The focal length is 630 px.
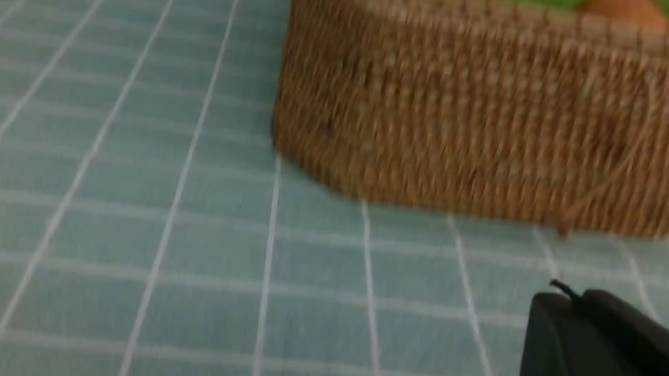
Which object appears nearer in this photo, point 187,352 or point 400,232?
point 187,352

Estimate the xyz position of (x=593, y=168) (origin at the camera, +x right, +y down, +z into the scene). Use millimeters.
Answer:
(129, -10, 317)

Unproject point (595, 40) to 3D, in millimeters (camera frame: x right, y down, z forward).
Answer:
(114, -65, 278)

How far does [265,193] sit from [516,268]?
140mm

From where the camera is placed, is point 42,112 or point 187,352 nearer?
point 187,352

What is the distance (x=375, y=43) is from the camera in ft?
0.899

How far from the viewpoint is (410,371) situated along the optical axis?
0.267 metres

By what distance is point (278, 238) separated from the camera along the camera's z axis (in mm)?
316

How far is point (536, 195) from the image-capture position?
0.328m

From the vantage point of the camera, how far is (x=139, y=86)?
0.405m

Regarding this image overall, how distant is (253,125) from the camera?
0.393 metres

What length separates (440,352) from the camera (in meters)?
0.279

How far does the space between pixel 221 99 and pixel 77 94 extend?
0.087m

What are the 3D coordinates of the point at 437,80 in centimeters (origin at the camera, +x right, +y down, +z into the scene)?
(4.6, -4.8, 28.3)

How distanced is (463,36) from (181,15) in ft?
0.961

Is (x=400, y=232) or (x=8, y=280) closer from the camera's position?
(x=8, y=280)

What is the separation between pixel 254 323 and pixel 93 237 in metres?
0.087

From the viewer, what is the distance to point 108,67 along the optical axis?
41.7 cm

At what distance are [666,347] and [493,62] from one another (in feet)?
0.658

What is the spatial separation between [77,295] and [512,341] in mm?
193

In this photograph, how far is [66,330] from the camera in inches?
9.69
